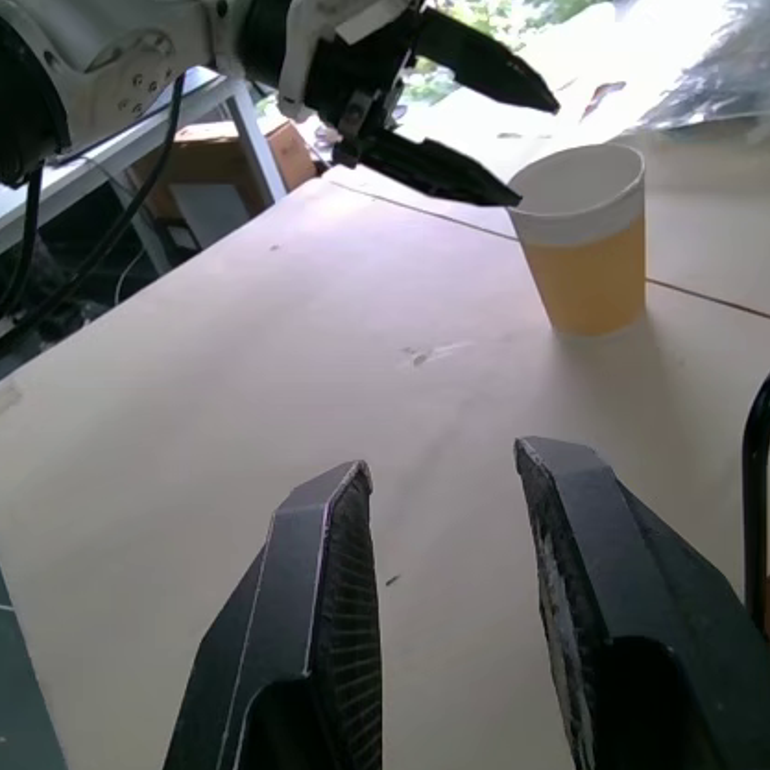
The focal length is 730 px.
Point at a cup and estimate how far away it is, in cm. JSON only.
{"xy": [580, 213], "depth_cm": 36.3}
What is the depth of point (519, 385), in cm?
40.4
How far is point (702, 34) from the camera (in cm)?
53.8
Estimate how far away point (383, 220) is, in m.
0.633
